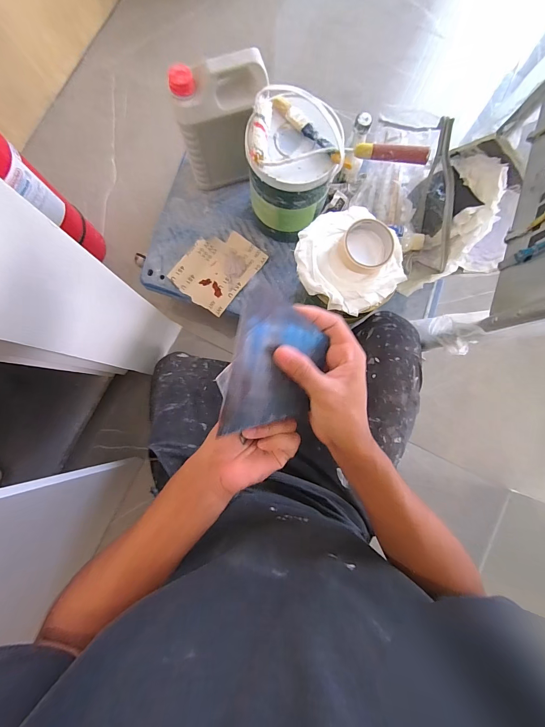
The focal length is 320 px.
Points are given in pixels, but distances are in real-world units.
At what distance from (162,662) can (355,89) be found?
1.347m

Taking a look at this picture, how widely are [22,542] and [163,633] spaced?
1.281ft

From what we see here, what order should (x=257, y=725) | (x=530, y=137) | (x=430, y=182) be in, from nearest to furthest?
(x=257, y=725) → (x=530, y=137) → (x=430, y=182)

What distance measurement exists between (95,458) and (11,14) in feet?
3.442

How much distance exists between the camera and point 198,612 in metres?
0.279

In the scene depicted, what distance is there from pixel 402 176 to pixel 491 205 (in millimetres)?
194

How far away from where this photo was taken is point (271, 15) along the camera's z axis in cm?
97.1

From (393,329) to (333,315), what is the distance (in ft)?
0.964

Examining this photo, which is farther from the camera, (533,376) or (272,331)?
(533,376)

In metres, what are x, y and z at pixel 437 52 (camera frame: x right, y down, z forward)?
(0.462, -0.870, 0.884)

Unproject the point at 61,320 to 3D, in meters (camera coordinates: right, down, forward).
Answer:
(-0.298, -0.061, 0.445)

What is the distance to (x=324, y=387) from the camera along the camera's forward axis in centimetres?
29.3

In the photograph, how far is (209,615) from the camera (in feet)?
0.900

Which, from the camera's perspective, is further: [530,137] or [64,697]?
[530,137]

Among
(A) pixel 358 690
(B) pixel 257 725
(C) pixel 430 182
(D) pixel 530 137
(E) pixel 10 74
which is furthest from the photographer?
(E) pixel 10 74

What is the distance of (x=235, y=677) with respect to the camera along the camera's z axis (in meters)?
0.217

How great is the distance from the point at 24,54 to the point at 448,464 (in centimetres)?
148.7

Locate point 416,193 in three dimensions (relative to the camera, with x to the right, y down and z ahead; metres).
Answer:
(0.305, -0.359, 0.669)

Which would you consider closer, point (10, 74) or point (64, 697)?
point (64, 697)

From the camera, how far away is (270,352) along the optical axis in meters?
0.298

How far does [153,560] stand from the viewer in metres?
0.318

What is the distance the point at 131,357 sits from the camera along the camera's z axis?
66.5 centimetres

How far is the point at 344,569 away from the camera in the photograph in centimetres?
33.8
